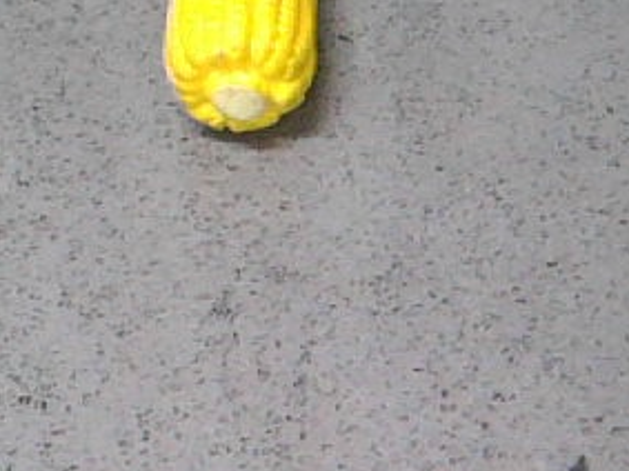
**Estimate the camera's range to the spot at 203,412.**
roughly 312 millimetres

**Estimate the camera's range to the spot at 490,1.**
roughly 435 millimetres

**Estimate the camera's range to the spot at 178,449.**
roughly 304 millimetres

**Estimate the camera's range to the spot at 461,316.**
roughly 335 millimetres

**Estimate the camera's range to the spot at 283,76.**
roughly 361 millimetres

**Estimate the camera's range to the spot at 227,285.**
roughly 342 millimetres

